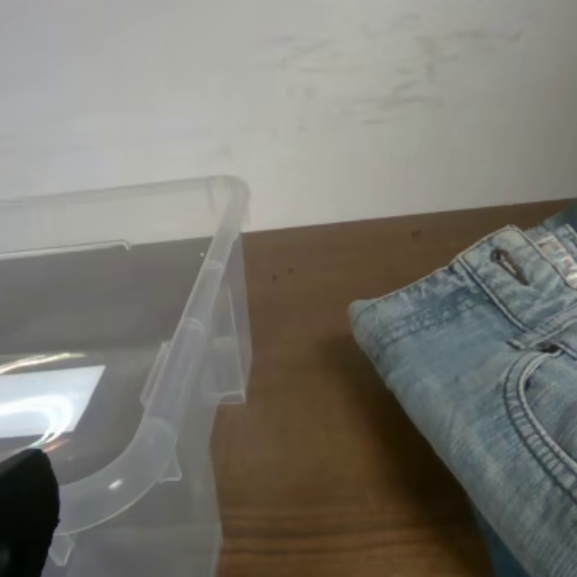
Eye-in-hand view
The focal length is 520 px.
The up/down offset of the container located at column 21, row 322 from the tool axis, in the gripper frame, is 13.1 centimeters down.
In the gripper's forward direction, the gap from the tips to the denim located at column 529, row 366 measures 12.7 centimeters.
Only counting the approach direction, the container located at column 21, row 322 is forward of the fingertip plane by 29.9 centimeters.
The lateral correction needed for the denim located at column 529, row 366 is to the right.
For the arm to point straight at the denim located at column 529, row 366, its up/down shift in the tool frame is 5.9 centimeters down.
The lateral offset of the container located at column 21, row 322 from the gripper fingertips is 23.2 centimeters to the left.
